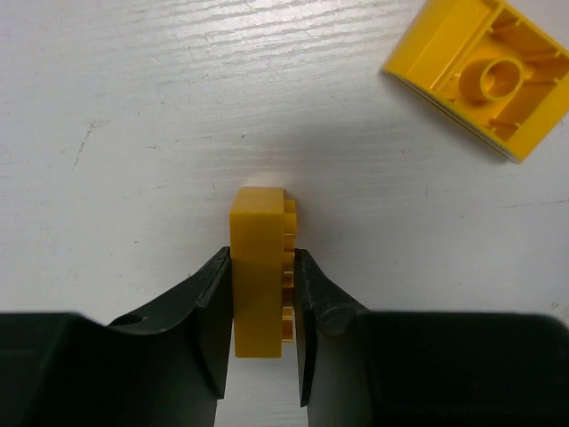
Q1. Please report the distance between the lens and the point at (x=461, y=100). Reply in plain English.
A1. Maybe 12.3 cm.

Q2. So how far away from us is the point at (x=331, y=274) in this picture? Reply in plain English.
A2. 16.3 cm or so.

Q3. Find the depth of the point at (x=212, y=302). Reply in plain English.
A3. Depth: 9.2 cm.

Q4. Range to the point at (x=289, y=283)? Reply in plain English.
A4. Looks like 13.5 cm.

